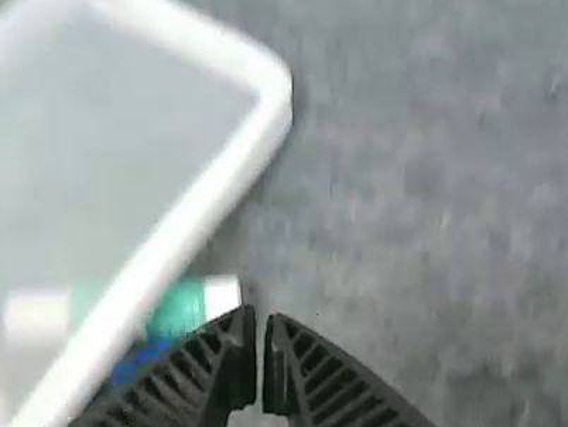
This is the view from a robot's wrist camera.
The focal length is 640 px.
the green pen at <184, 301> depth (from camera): 24.5 cm
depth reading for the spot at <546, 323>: 23.3 cm
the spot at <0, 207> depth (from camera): 27.9 cm
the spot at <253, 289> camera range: 25.0 cm
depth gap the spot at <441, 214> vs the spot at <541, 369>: 3.8 cm
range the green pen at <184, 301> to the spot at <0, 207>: 9.7 cm
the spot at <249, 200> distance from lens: 27.3 cm
